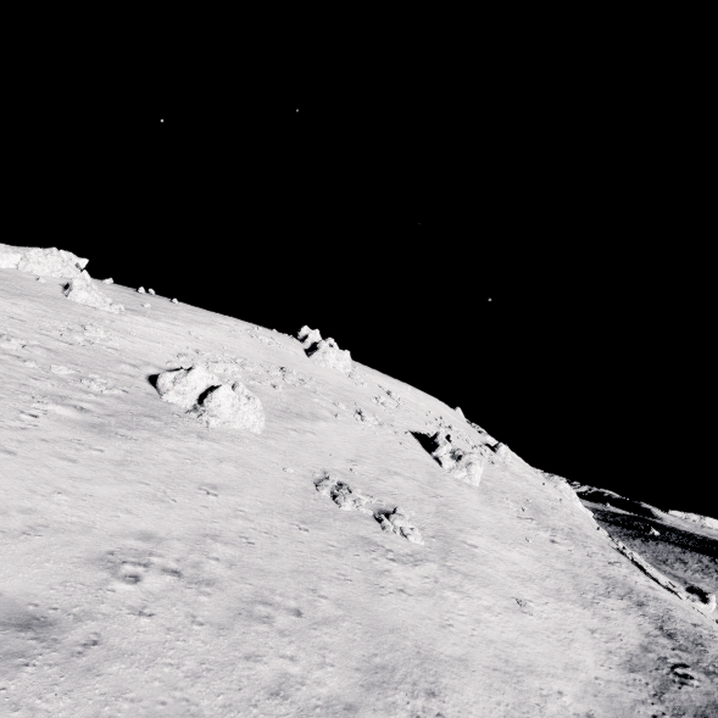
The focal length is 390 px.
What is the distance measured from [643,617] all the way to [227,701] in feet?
90.6

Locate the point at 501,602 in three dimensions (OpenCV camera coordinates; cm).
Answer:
(727, 1248, 1961)

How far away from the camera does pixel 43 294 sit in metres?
34.2

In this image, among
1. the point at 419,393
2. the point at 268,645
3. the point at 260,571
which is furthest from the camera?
the point at 419,393

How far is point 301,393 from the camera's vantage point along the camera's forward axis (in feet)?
124

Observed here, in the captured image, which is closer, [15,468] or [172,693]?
[172,693]

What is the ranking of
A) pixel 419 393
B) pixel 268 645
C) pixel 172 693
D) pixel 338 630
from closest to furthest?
pixel 172 693, pixel 268 645, pixel 338 630, pixel 419 393

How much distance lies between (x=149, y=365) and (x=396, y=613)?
76.9 ft

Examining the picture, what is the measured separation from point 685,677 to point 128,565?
2624cm

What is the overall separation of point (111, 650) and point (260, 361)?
3282 centimetres

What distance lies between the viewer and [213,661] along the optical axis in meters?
9.87

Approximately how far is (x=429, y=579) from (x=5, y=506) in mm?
16800

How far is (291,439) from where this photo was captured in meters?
27.2

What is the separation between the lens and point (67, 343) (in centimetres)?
2621

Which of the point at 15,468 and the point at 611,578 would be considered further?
the point at 611,578

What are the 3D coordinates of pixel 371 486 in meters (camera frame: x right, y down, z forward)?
(0.83, 8.66, 26.01)

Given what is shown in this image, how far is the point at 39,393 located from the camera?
62.1ft

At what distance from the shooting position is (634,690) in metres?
16.8

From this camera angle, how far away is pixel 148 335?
113 ft

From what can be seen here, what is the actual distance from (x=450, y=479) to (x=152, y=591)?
28.8 metres

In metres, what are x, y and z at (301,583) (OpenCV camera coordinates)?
(-2.10, 8.27, 14.19)

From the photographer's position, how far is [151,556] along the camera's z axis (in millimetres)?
12300

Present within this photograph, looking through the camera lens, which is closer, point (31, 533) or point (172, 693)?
point (172, 693)
